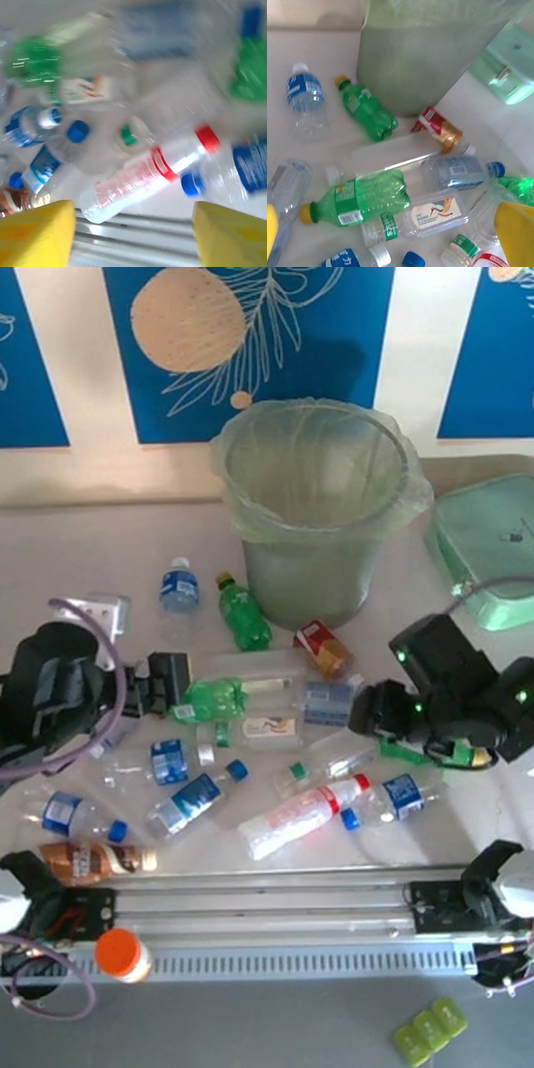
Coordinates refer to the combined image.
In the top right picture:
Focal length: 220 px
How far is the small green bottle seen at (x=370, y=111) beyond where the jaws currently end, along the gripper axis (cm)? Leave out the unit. 31.7
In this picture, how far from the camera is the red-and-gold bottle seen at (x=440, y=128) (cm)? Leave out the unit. 42.2
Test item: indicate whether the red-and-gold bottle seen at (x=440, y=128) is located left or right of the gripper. right
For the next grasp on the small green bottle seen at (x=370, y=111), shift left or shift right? left
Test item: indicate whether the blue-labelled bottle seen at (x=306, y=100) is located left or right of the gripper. left
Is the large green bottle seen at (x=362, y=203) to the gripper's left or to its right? left
